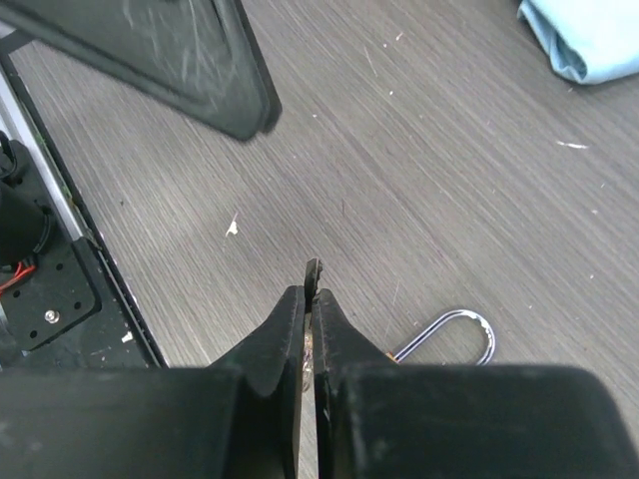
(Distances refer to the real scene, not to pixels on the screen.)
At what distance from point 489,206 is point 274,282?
0.603 feet

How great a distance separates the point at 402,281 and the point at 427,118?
151mm

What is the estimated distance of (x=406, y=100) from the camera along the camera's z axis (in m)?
0.391

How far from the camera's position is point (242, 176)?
379 millimetres

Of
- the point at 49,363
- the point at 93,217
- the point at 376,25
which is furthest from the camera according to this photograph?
the point at 376,25

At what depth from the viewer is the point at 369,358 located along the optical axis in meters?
0.084

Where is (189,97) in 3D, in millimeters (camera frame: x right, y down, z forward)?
(-32, -35, 105)

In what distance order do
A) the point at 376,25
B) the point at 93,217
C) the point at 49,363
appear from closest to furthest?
the point at 49,363 < the point at 93,217 < the point at 376,25

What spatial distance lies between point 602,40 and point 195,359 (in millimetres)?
410

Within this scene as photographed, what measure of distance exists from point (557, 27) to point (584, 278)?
210 millimetres

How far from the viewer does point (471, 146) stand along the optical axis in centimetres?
36.9

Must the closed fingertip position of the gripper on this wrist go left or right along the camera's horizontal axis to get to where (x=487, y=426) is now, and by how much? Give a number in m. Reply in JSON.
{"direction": "right", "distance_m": 0.017}

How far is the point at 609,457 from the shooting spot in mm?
29

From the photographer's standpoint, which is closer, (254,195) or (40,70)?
(254,195)

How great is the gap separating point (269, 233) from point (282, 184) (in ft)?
0.151

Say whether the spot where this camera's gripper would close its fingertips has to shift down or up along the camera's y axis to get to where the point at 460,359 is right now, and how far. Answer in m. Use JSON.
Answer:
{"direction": "down", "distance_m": 0.067}

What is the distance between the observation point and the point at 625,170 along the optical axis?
34.9 cm

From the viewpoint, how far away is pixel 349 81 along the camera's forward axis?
40.4 centimetres

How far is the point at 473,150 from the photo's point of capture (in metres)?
0.367

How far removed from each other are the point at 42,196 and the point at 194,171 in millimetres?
137

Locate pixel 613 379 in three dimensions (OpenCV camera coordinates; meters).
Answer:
(0.204, 0.097, 0.297)

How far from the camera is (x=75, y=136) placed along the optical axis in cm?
41.2

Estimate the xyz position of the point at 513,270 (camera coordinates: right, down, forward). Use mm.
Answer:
(148, 24, 329)

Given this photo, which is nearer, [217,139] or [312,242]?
[312,242]

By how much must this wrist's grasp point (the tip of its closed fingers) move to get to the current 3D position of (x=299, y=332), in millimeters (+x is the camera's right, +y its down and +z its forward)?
(0, 2, -49)

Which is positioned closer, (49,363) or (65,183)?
(49,363)

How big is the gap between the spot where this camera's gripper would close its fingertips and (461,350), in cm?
20.5
